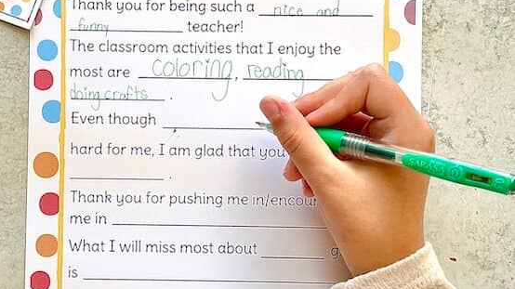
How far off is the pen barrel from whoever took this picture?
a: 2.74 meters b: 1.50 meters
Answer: a: 2.74 meters
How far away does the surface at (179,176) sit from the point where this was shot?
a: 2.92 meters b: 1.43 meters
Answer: a: 2.92 meters
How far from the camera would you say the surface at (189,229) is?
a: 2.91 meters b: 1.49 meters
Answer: a: 2.91 meters
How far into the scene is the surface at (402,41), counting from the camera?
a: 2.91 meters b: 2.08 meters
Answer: a: 2.91 meters
